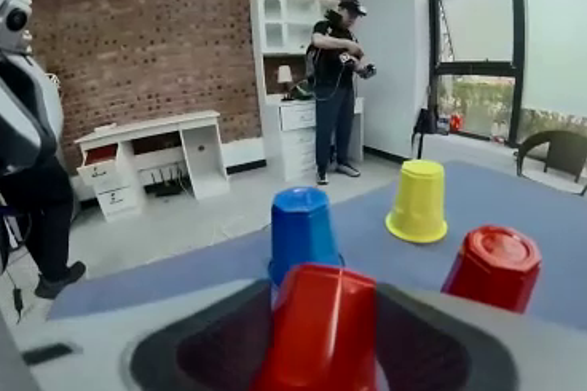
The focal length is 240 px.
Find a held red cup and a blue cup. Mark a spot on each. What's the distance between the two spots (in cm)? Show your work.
Held red cup: at (316, 367), depth ≈ 8.1 cm
Blue cup: at (302, 229), depth ≈ 18.2 cm
Offset in the image plane ≈ 3.7 cm
Depth offset = 18.2 - 8.1 = 10.1 cm
Straight-line distance = √(offset in the image plane² + depth offset²) = √(3.7² + 10.1²) = 10.8 cm
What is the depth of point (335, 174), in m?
2.49
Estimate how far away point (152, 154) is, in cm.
209.0
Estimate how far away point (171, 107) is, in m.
2.15
